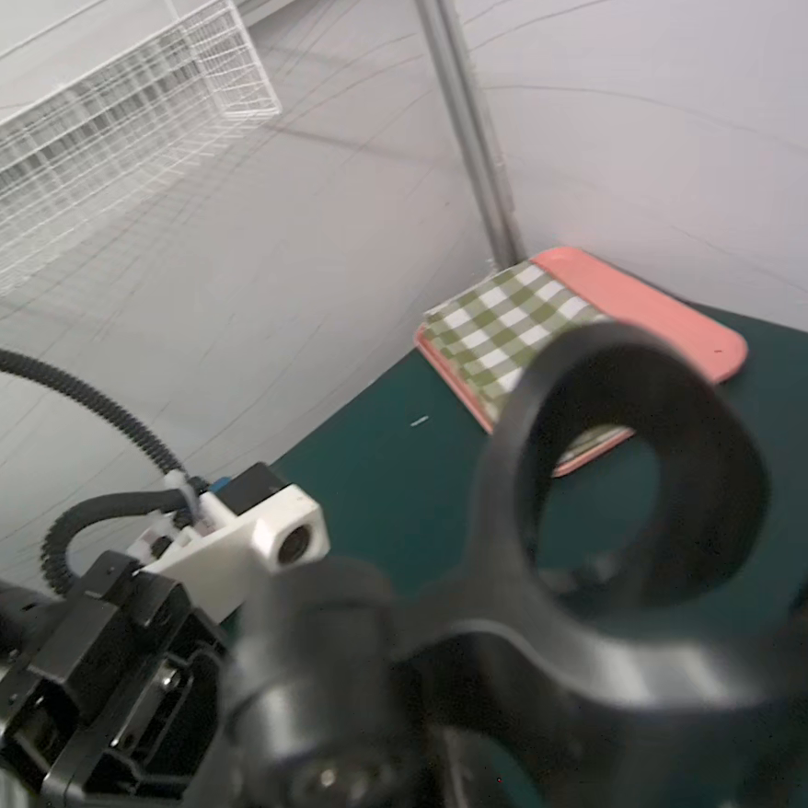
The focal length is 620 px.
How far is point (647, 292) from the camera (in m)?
0.621
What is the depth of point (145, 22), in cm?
57.3
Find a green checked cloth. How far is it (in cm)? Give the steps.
Location: (491, 330)
Edges: (455, 373), (557, 280)
Size in pixels = sqrt((557 - 455)**2 + (373 - 280)**2) = 138 px
Real size ~ 16.1 cm
Distance = focal length * real size / size in pixels = 620 * 16.1 / 138 = 72.3 cm
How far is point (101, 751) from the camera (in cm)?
20.2
